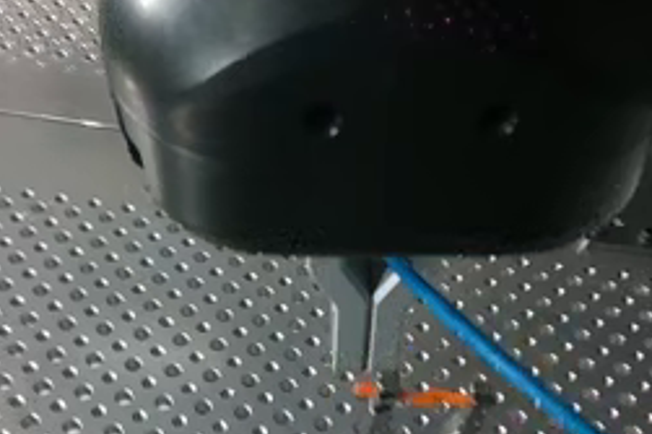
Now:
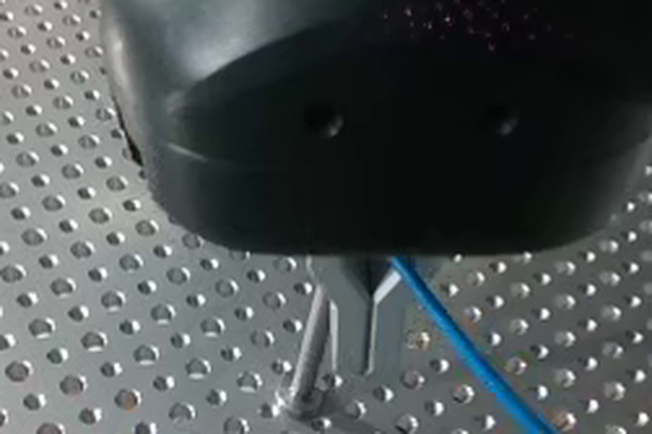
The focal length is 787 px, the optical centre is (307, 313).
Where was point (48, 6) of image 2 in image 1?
[77, 225]
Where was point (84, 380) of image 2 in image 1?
out of view
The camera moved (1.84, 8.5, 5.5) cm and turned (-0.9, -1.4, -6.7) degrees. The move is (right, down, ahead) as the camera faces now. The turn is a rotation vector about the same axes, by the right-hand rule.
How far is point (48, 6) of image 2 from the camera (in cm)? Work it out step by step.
Same point in image 1: (77, 225)
Lens distortion: small
Corrected for the turn = (77, 225) rotated by (0.9, 1.4, 6.7) degrees = (110, 188)
Shift in y = 188 - 6 = 182 px
Pixels from centre = 188 - 313 = -125 px
Depth = (focal length * move down - pixels from centre * move ahead) / shift = (787 * 8.5 - (-125) * 5.5) / 182 = (6689.5 - (-687.5)) / 182 = 7377 / 182 = 40.5 cm
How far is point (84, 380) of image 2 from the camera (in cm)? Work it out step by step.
Same point in image 1: out of view, so can't triangulate
Depth by eye ~ 28.7 cm
